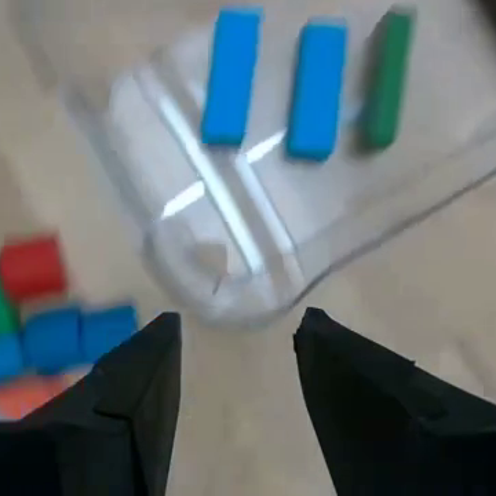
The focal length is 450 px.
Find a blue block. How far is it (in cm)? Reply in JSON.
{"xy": [239, 22], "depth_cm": 24.5}
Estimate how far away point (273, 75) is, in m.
0.274
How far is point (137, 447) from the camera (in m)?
0.064
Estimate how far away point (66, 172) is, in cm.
27.1
